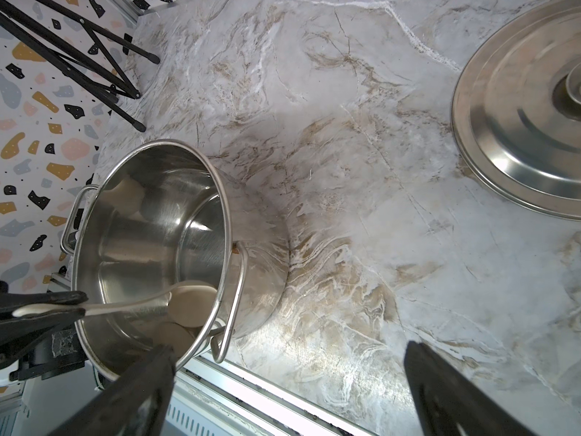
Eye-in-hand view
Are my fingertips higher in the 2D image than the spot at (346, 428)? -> Yes.
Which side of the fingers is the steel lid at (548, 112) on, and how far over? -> 11.5 inches to the right.
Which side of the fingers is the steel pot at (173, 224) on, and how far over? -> 8.9 inches to the left.
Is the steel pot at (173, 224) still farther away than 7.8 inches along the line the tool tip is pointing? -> Yes.
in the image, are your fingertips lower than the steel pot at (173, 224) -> Yes.
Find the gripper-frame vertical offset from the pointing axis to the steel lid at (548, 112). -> 2.5 inches up.
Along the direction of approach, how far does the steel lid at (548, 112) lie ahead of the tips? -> 9.5 inches.
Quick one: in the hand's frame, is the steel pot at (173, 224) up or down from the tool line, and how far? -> 5.0 inches down.
